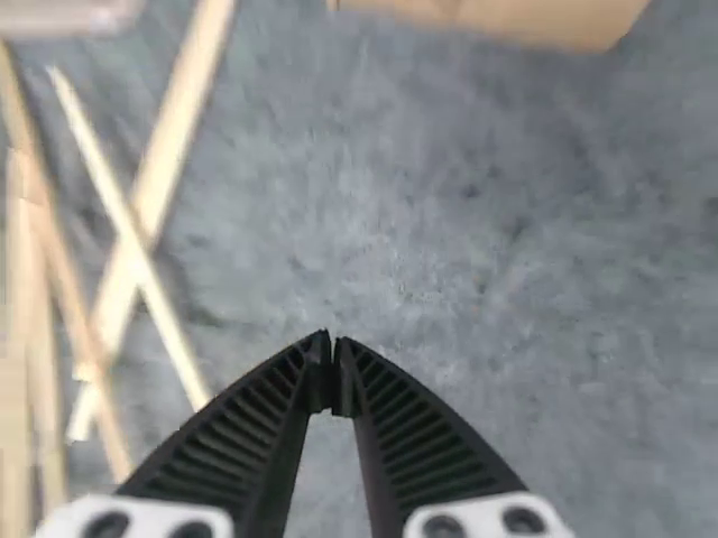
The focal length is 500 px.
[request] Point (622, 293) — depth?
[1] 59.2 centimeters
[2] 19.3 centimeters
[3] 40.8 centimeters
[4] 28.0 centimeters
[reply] [2]
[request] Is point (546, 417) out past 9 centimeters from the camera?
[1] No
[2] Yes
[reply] [2]
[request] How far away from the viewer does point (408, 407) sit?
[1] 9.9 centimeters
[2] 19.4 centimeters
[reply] [1]
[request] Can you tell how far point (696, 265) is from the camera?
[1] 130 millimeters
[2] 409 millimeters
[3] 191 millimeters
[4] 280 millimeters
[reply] [3]
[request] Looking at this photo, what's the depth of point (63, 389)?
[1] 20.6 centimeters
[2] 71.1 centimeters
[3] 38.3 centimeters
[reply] [1]
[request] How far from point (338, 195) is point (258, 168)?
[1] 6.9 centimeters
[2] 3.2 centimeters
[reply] [2]
